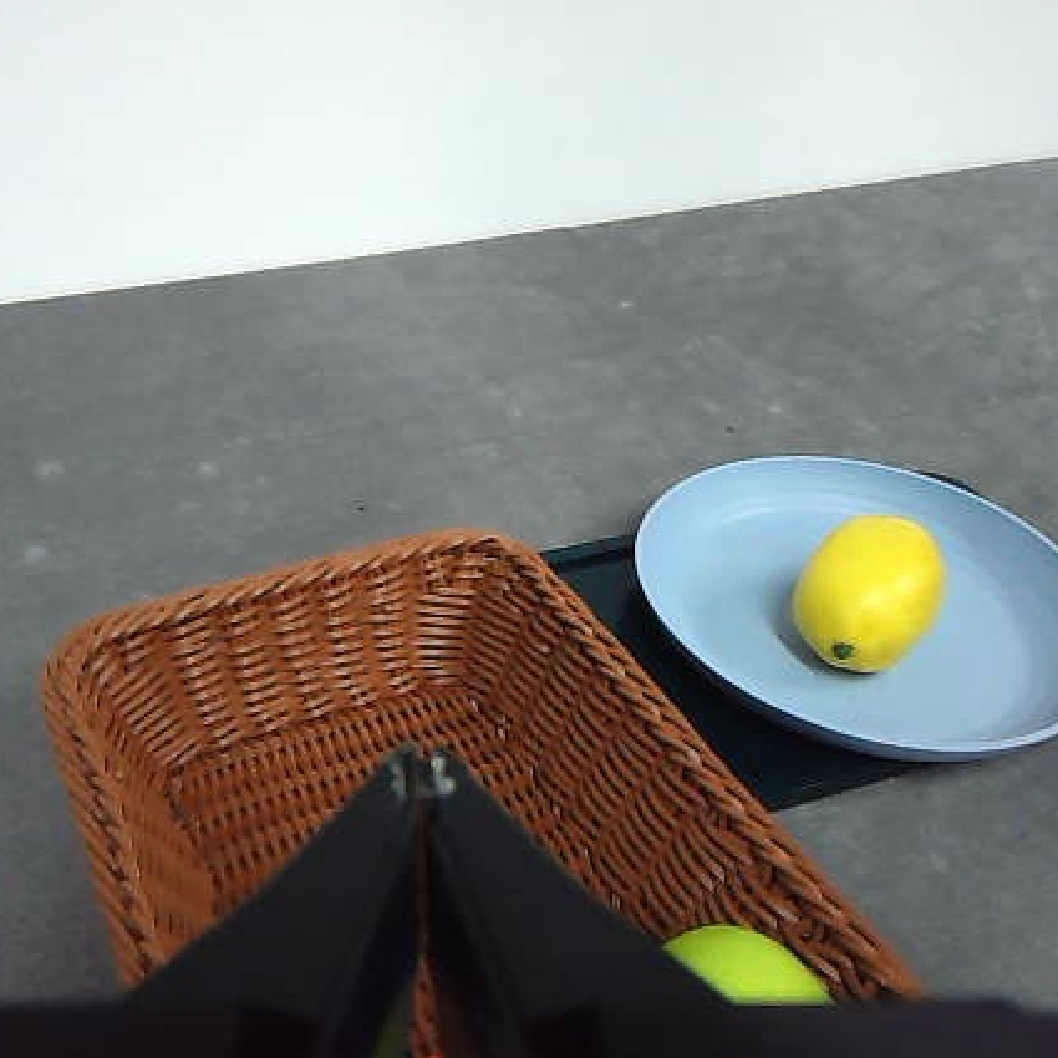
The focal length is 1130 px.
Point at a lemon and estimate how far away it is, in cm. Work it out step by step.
Position in the image: (870, 591)
Opposite edges: (813, 649), (929, 532)
Span in the image = sqrt((929 - 813)**2 + (649 - 532)**2) = 165 px
True span ~ 7.2 cm
Depth = focal length * true span / span in the image = 1130 * 7.2 / 165 = 49.3 cm
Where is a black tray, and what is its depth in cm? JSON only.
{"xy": [782, 765], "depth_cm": 44.7}
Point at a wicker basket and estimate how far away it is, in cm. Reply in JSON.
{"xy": [222, 715], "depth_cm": 43.6}
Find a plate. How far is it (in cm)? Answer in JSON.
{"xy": [1014, 665], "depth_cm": 49.6}
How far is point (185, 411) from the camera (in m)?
0.648
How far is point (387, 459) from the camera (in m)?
0.617
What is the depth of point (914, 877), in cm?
41.2
